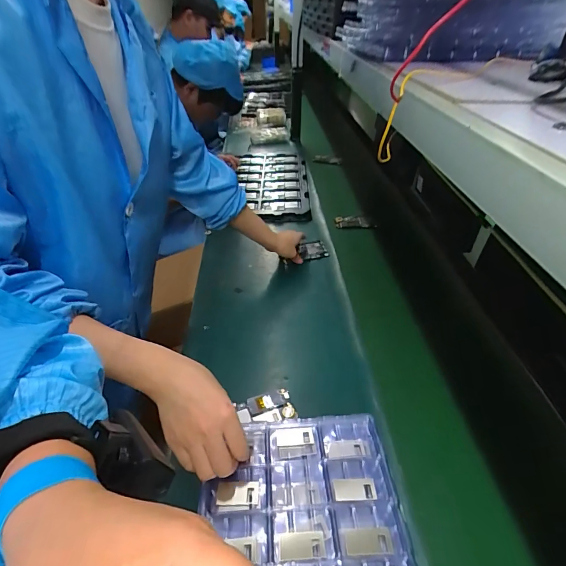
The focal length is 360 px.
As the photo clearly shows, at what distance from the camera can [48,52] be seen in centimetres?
35.2

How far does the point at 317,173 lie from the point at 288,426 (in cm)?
107.4

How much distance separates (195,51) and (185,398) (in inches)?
36.71

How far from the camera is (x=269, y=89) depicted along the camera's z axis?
224.0cm

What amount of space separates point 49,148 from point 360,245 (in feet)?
2.802

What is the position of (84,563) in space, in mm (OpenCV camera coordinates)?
(-77, 109, 141)

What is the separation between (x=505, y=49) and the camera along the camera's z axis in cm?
63.9

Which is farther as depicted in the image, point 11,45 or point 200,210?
point 200,210

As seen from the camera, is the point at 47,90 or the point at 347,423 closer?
the point at 47,90

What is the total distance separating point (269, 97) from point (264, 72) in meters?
0.184

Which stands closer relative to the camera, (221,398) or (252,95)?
(221,398)

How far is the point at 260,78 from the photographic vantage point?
2219mm

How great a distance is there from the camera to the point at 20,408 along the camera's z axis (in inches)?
8.74

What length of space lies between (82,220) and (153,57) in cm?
28.6

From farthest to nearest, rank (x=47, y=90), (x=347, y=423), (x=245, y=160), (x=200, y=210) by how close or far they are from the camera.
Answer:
(x=245, y=160)
(x=200, y=210)
(x=347, y=423)
(x=47, y=90)

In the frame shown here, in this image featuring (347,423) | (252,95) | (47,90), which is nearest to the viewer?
(47,90)

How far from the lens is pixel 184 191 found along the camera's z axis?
68.7cm

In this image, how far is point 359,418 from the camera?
449 millimetres

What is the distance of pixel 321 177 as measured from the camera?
4.331 feet

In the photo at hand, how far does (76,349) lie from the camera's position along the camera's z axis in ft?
0.952

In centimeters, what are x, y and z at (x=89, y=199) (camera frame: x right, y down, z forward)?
(-22.5, -9.7, 42.3)

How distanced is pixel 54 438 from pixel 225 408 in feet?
0.645

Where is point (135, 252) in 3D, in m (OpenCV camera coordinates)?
(-0.224, -0.047, 0.553)
